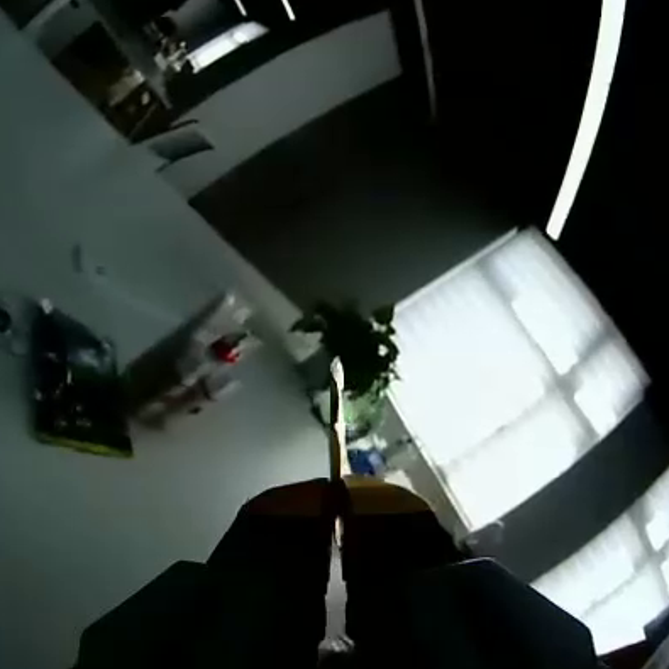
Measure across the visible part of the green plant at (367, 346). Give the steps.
Real size ≈ 34.3 cm
Opposite edges: (332, 304), (394, 379)
Size in the image = √((394 − 332)² + (379 − 304)²) = 97 px
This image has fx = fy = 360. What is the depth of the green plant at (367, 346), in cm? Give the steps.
Distance = focal length × real size ÷ size in the image = 360 × 34.3 ÷ 97 = 127.3 cm
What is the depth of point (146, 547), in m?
0.246
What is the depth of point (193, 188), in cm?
282.1
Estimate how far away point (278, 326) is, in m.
1.304
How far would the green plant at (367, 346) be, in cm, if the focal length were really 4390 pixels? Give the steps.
Distance = focal length × real size ÷ size in the image = 4390 × 34.3 ÷ 97 = 1552.3 cm
